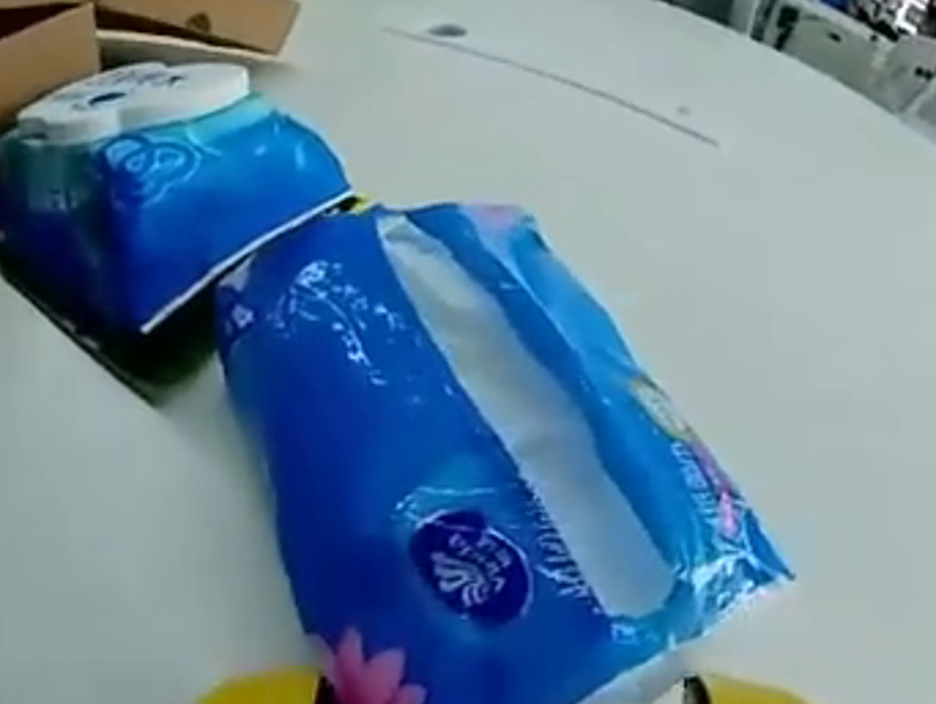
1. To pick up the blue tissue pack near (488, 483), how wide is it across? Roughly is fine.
0.08m
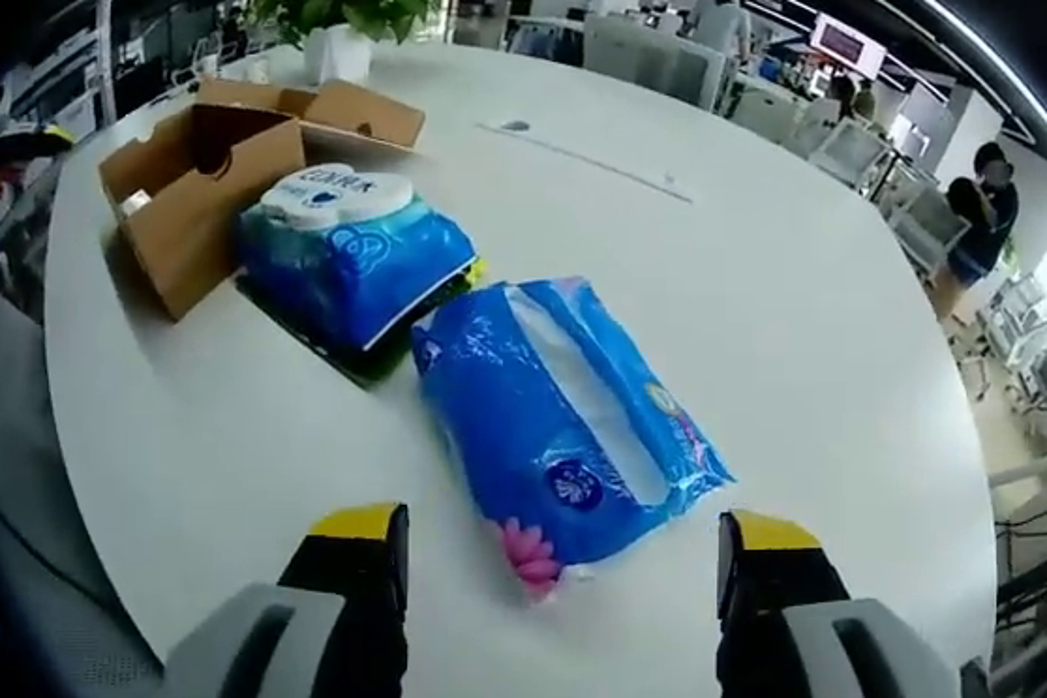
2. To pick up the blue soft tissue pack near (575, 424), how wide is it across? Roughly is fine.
0.08m
